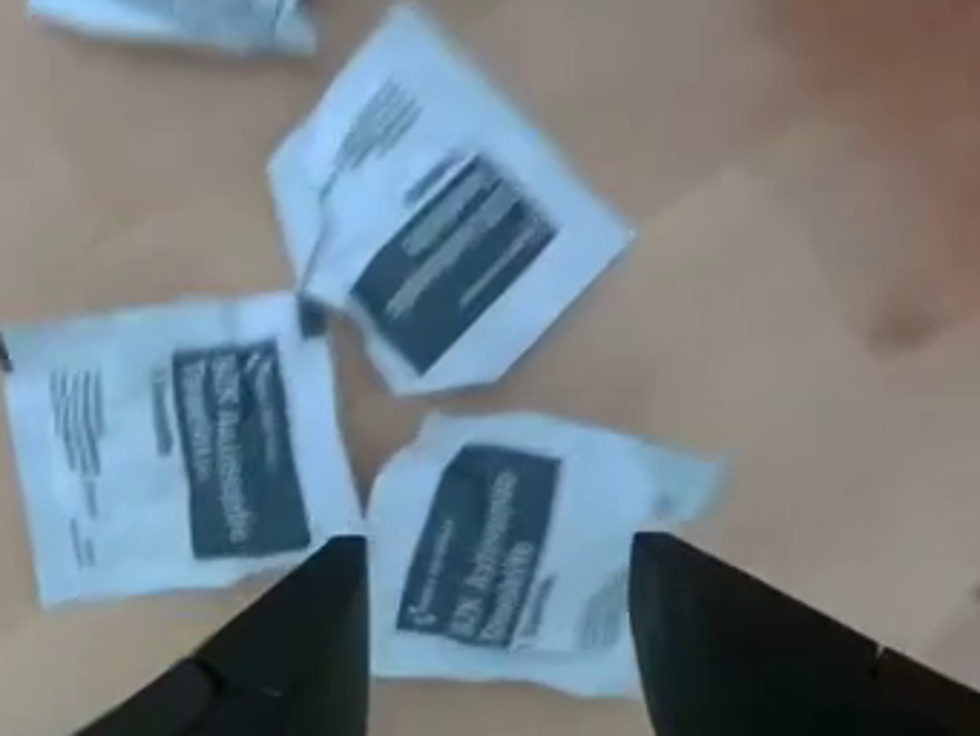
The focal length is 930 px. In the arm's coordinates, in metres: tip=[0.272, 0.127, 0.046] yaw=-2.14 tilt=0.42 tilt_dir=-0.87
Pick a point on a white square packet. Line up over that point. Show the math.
White square packet: at (518, 495)
Spot straight below the gripper: (433, 530)
Gap right in the picture ≈ 0.014 m
Gap up in the picture ≈ 0.006 m
Picture right, in the arm's axes = (cos(yaw), sin(yaw)) = (cos(-2.14), sin(-2.14)) = (-0.539, -0.842)
Picture up, in the arm's axes = (-sin(yaw), cos(yaw)) = (0.842, -0.539)
Move = gap right · picture right + gap up · picture up = 0.014 · (-0.539, -0.842) + 0.006 · (0.842, -0.539) = (-0.002, -0.015) m
Goal = tip + move = (0.272, 0.127) + (-0.002, -0.015) = (0.270, 0.112) m
Distance to move = √((-0.002)² + (-0.015)²) = 0.015 m
Lined up to begin with (within 0.02 m)? 0.015 < 0.02, so yes
